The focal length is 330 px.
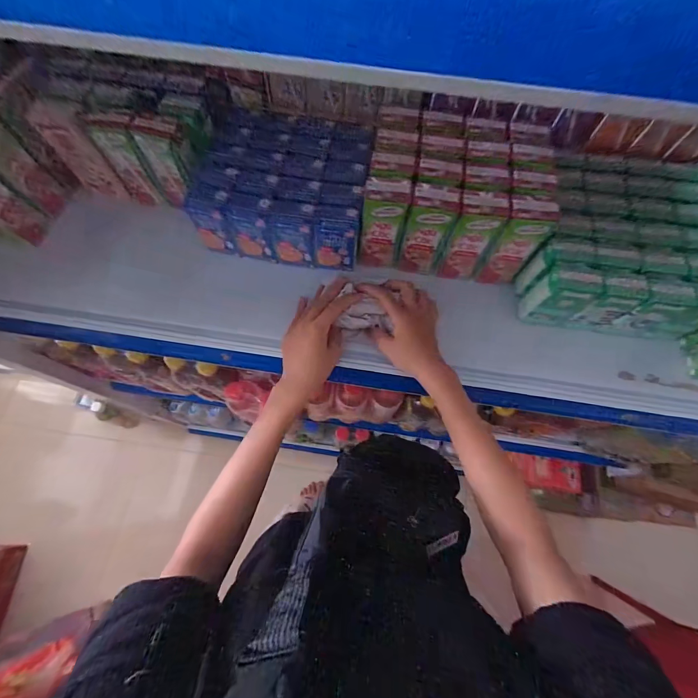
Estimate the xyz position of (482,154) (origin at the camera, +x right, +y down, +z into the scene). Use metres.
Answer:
(0.155, -0.227, 0.387)

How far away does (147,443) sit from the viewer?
209.4 centimetres

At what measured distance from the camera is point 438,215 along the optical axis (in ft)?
1.20

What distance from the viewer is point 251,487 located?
1.149ft

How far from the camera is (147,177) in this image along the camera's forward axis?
0.45m

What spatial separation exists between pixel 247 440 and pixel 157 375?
0.38m

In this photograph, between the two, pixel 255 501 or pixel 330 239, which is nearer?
pixel 255 501

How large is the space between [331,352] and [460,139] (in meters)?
0.30

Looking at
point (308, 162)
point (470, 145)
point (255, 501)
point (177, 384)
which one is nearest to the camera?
point (255, 501)

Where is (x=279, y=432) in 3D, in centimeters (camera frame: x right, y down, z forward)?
(-7.6, 9.2, 36.6)

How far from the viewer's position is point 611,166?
433 millimetres

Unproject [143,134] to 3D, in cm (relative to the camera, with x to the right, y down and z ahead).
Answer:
(-25.1, -26.1, 40.5)

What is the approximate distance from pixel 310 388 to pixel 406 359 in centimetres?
11.8

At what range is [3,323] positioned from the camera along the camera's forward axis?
19.95 inches

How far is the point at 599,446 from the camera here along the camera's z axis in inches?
27.94

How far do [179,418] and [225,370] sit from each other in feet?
1.93

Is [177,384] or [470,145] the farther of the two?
[177,384]

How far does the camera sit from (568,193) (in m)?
0.42

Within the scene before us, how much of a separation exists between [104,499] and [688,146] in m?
2.67

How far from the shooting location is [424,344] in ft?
1.30

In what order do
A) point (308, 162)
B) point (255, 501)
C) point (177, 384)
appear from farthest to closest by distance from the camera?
point (177, 384) > point (308, 162) > point (255, 501)

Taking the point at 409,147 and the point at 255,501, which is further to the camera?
the point at 409,147

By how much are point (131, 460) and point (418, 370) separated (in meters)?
2.27
